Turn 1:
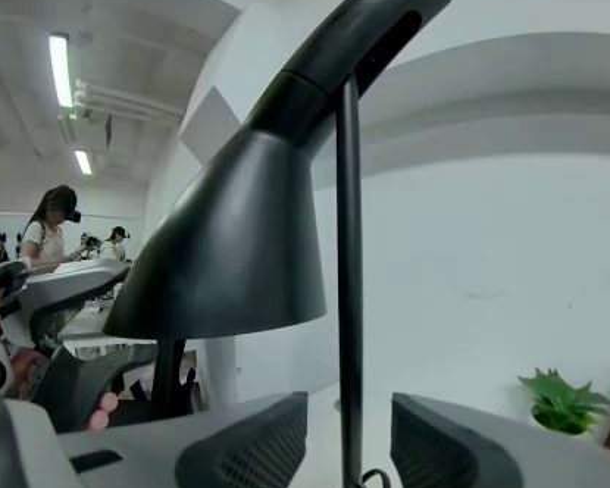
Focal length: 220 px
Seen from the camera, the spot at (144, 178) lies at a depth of 3587mm.
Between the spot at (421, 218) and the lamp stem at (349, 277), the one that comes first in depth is the lamp stem at (349, 277).
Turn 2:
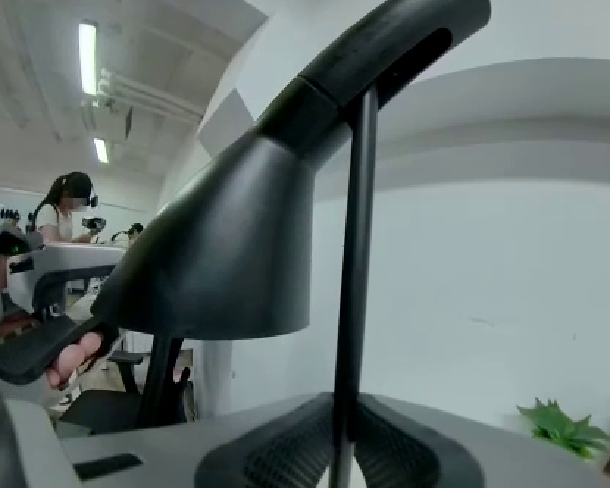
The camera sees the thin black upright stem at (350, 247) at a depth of 100mm.
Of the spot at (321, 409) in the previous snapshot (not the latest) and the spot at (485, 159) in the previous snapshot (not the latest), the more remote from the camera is the spot at (321, 409) in the previous snapshot (not the latest).
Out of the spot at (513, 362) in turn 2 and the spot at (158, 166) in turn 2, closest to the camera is the spot at (513, 362) in turn 2.
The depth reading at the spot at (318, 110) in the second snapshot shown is 111mm.
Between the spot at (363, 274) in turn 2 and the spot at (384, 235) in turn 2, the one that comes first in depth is the spot at (363, 274) in turn 2.
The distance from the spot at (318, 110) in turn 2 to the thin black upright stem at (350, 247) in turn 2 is 74mm.
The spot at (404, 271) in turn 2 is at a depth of 449mm.
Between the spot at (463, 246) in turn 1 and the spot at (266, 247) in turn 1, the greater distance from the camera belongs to the spot at (463, 246) in turn 1.
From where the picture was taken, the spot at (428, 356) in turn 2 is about 359mm away.
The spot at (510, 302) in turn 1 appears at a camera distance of 279mm.
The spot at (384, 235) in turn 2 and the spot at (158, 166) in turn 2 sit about 4157mm from each other.
